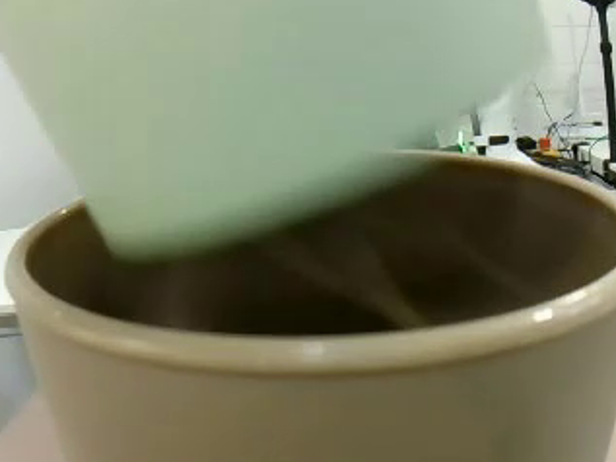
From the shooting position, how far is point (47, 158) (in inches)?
103.85

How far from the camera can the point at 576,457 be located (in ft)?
0.224

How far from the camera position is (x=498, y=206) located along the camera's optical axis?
107mm

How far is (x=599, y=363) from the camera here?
2.48 inches

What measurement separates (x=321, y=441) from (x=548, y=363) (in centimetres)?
2.1

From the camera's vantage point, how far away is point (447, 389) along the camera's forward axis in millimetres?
55

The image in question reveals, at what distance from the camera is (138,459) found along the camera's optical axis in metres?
0.062

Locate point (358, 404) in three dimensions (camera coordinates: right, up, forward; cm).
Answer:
(0.4, -1.4, 5.5)

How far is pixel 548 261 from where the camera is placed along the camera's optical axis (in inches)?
3.97

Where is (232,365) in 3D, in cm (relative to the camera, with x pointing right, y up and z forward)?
(-0.6, -1.1, 5.4)

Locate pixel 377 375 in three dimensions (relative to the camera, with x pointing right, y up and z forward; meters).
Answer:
(0.005, -0.011, 0.054)

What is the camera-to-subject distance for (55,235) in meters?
0.087

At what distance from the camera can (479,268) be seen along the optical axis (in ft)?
0.371
